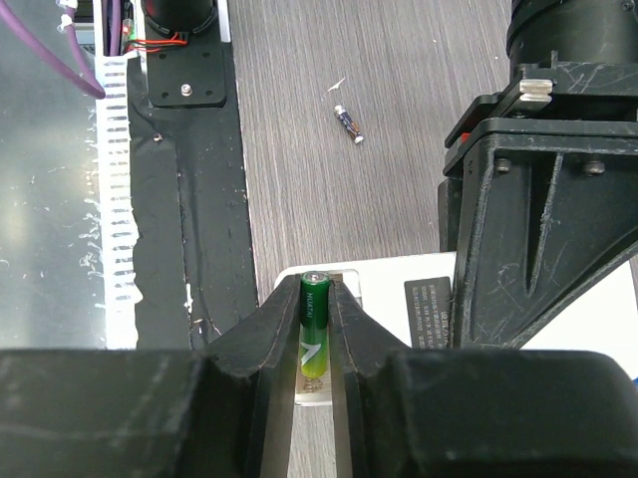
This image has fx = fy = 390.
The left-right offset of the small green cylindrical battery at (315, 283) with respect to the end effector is 0.1 cm to the right.
